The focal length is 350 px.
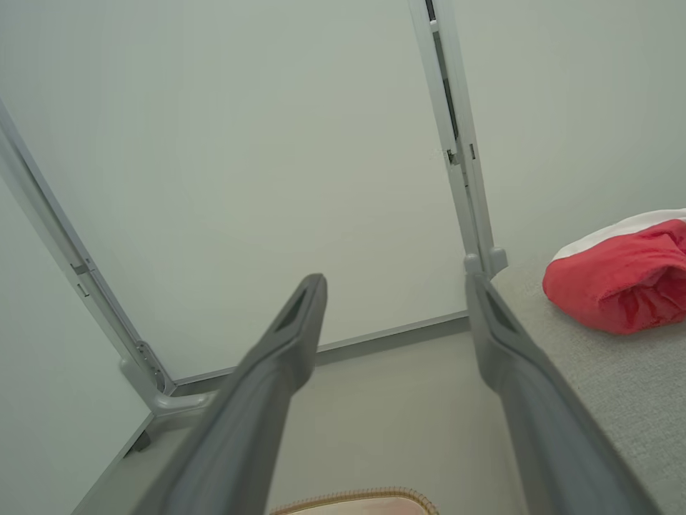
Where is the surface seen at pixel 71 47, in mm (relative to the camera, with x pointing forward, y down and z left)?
(794, -457, 589)

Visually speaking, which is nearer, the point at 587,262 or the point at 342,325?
the point at 587,262

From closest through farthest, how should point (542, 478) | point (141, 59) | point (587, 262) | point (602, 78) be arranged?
point (542, 478) < point (587, 262) < point (602, 78) < point (141, 59)

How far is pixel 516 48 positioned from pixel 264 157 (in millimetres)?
596

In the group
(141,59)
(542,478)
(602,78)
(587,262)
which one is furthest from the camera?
(141,59)

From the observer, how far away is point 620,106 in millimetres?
682

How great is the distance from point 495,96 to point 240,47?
554mm

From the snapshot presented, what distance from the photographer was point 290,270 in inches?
36.70

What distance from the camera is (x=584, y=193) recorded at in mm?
757

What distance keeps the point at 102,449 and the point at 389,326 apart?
724mm

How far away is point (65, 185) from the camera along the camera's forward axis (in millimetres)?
916

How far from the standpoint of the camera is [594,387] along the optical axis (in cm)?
27.6

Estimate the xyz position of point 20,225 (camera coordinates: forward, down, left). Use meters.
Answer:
(0.807, -0.069, 0.696)

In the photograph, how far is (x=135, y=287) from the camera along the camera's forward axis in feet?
3.291

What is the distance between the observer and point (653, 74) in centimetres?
64.9

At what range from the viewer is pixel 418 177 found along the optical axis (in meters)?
0.806

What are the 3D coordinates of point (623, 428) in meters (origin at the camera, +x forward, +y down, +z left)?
(0.235, 0.129, -0.209)

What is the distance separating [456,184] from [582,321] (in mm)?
534

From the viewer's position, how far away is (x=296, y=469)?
2.445 ft

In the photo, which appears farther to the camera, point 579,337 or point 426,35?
point 426,35

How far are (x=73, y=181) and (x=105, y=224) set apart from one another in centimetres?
12.3

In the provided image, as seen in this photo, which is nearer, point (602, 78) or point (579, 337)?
point (579, 337)

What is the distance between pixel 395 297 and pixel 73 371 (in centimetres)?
75.4
